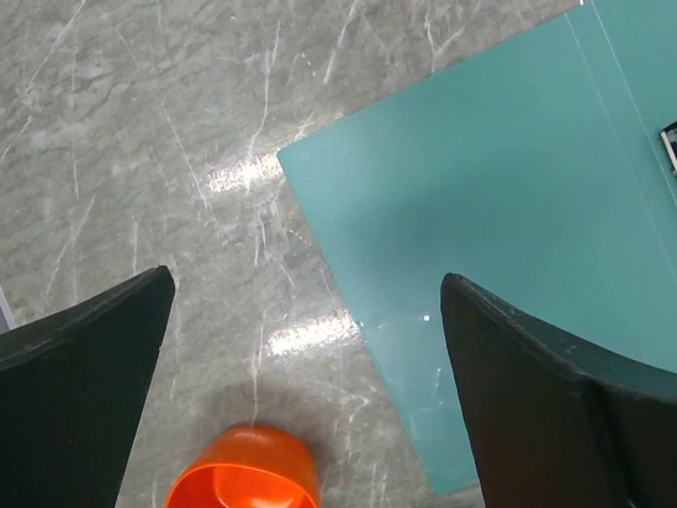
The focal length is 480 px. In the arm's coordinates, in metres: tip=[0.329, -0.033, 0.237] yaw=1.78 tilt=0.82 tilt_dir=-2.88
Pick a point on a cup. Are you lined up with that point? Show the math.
Cup: at (243, 487)
Spot straight below the gripper: (335, 231)
Error right in the image: about -0.073 m
Error up in the image: about -0.215 m
Image right, in the arm's axes = (cos(yaw), sin(yaw)) = (cos(1.78), sin(1.78)) = (-0.208, 0.978)
Image up, in the arm's axes = (-sin(yaw), cos(yaw)) = (-0.978, -0.208)
Move = error right * image right + error up * image up = -0.073 * (-0.208, 0.978) + (-0.215) * (-0.978, -0.208) = (0.225, -0.027) m
Target = tip + move = (0.329, -0.033) + (0.225, -0.027) = (0.554, -0.060) m
Length of the move = sqrt(0.225^2 + (-0.027)^2) = 0.227 m
Lined up (within 0.02 m)? 0.227 >= 0.02, so no
